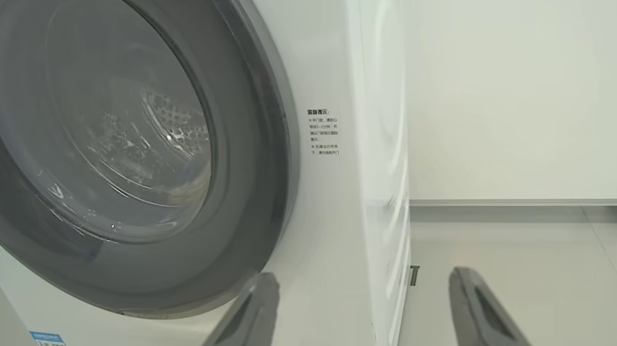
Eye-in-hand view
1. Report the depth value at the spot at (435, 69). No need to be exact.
~103 centimeters
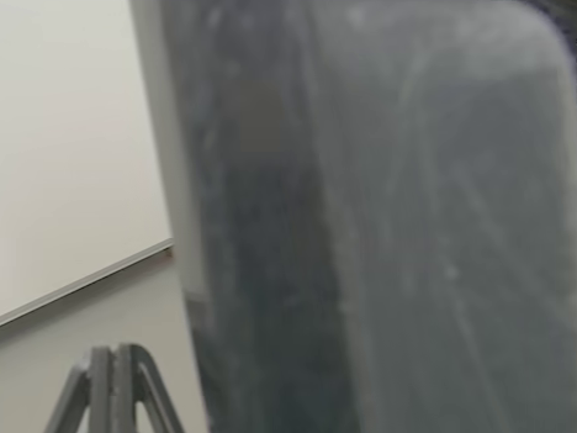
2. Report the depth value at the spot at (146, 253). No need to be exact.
~147 centimeters
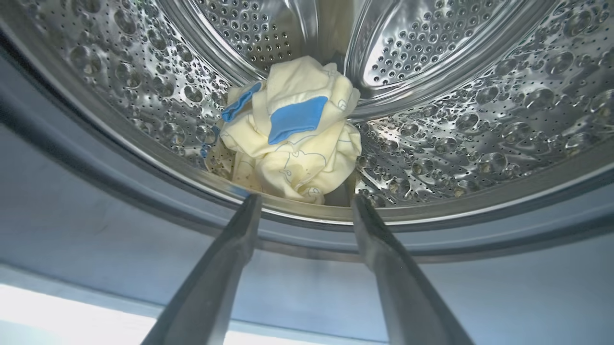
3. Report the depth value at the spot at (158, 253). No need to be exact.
~16 centimeters
